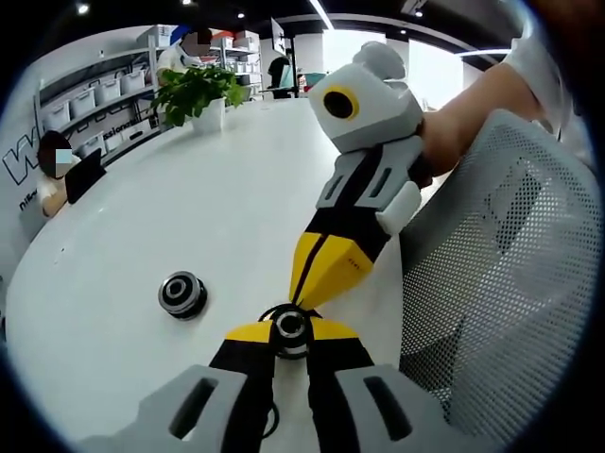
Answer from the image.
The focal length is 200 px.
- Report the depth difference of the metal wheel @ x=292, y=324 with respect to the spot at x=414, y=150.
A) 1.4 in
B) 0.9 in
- B
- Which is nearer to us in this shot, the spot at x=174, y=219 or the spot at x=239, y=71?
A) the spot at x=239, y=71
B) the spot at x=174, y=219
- B
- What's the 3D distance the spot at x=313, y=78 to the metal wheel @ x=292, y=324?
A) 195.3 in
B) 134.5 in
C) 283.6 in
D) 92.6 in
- B
